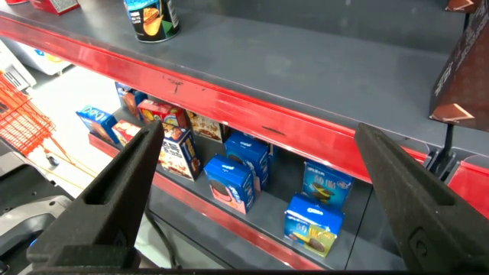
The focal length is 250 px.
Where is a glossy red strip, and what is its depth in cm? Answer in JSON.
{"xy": [211, 211], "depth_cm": 63.0}
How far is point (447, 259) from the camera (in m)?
0.068
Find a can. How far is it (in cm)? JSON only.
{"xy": [153, 18], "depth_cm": 33.2}
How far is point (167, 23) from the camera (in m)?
0.345
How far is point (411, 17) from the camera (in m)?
0.337
